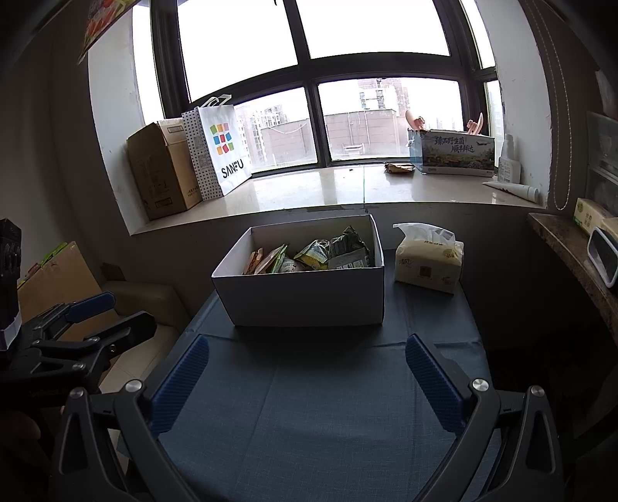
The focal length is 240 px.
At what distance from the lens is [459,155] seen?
639mm

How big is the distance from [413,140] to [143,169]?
3.569ft

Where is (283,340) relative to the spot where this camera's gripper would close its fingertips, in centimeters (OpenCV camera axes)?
(-3.9, 9.2, 27.7)

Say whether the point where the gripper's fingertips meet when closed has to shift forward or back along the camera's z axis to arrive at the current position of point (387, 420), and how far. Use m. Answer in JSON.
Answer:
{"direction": "forward", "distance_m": 0.120}

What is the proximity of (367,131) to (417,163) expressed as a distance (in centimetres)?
30.4

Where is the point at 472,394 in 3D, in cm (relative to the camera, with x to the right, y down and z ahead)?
(5.7, 4.3, 5.7)

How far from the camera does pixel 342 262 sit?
40.8 cm

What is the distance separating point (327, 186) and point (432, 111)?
673 millimetres

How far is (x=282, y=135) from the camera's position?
1.024 metres

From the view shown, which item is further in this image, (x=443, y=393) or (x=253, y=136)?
(x=253, y=136)

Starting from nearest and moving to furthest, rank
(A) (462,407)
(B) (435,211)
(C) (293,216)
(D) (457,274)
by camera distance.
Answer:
(A) (462,407), (D) (457,274), (B) (435,211), (C) (293,216)

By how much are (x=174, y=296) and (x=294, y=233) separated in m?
0.653

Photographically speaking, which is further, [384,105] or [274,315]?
[384,105]

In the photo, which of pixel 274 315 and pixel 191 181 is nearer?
pixel 274 315

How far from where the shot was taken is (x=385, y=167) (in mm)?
794

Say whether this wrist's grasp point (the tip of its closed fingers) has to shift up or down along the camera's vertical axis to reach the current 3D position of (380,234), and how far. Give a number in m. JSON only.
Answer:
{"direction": "up", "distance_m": 0.120}

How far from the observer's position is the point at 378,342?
363 mm

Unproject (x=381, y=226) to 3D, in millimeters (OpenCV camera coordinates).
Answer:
(189, -102, 561)

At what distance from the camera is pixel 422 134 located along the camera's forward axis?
64.1 cm

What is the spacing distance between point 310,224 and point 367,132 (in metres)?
0.704

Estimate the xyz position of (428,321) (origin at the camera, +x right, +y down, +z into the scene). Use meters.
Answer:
(0.219, 0.095, 0.374)

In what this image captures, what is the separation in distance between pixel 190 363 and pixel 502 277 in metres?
0.775

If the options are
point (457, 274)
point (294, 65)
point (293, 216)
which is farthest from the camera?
point (294, 65)

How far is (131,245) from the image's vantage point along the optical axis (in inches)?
32.73

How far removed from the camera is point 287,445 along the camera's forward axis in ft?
0.803

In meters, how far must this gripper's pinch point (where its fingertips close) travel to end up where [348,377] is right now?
0.238

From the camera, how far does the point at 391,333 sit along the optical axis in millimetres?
372
